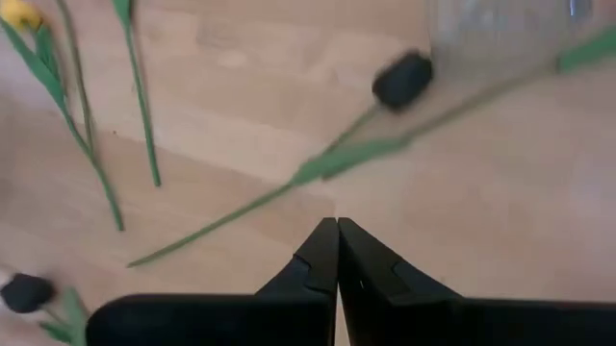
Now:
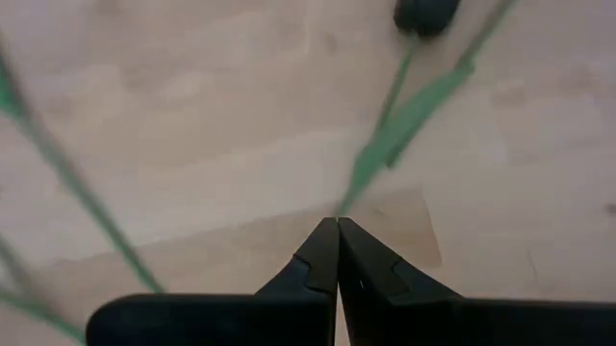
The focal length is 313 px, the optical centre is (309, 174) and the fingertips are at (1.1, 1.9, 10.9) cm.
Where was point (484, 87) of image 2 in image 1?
[412, 161]
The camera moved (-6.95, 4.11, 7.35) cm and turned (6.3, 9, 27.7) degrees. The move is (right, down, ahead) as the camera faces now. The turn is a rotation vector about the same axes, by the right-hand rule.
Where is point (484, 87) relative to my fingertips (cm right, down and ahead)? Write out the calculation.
In image 1: (412, 161)
Lens distortion: small
Without the rotation = (412, 161) rotated by (-6.3, -9, -27.7) degrees = (352, 161)
Parallax in x = 352 - 484 = -132 px
Pixels from centre = 352 - 309 = 43 px
Depth = (focal length * move right - pixels from centre * move ahead) / parallax = (313 * (-6.95) - 43 * 7.35) / (-132) = (-2175.35 - 316.05) / (-132) = -2491.4 / (-132) = 18.9 cm
Right of the camera = (x - centre x) * depth / focal length = (484 - 309) * 18.9 / 313 = 10.6 cm
Down from the camera = (y - centre y) * depth / focal length = (87 - 174) * 18.9 / 313 = -5.3 cm
Offset = (right, down, depth) - fingertips = (10.6, -5.3, 18.9) - (1.1, 1.9, 10.9) = (9.5, -7.2, 8.0) cm
Would the fingertips close on that exact spot? no
